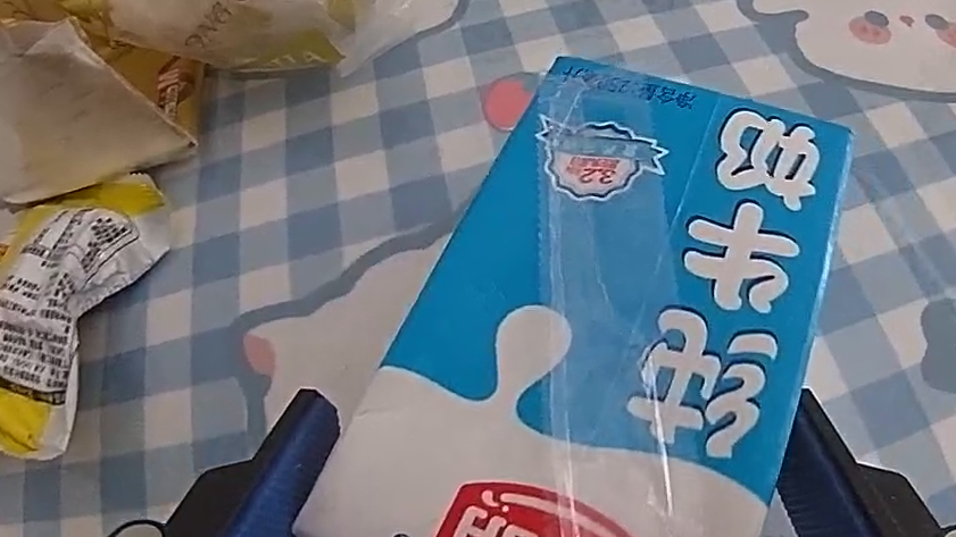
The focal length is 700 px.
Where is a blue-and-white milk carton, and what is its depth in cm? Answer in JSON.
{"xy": [601, 349], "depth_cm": 10.6}
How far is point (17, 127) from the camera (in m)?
0.159
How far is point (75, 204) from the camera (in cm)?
17.5
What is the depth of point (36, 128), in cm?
16.1
